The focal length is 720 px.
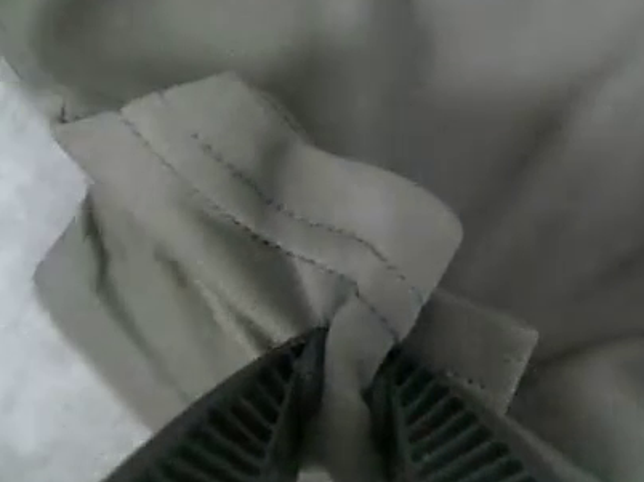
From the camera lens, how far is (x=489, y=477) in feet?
0.305

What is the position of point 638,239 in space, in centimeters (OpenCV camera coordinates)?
(8.9, 0.0, 19.7)

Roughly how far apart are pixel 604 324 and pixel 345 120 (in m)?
0.094

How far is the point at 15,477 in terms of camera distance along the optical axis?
24.7 cm

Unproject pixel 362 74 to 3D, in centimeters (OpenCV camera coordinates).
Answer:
(1.1, -4.3, 18.6)

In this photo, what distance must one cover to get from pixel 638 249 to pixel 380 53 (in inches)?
3.58

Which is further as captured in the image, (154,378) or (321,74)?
(154,378)

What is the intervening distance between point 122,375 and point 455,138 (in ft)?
0.410

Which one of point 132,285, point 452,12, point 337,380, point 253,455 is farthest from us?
point 132,285

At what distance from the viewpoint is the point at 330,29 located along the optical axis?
0.597 feet

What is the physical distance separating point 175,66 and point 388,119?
0.182ft

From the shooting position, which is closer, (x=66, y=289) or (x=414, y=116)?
(x=414, y=116)

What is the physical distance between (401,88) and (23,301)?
0.130 metres

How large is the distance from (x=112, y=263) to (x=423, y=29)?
0.110 m

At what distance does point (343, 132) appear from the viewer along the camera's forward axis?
0.191m

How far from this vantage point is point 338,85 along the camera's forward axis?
0.187m

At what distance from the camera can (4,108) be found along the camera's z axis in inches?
8.09

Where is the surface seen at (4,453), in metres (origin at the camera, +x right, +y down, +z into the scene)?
(-0.101, 0.068, 0.245)

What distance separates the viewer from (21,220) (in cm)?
21.8

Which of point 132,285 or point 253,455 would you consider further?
point 132,285

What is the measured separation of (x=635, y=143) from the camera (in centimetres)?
18.6

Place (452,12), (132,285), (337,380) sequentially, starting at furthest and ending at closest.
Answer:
(132,285)
(452,12)
(337,380)

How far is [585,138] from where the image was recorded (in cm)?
18.7
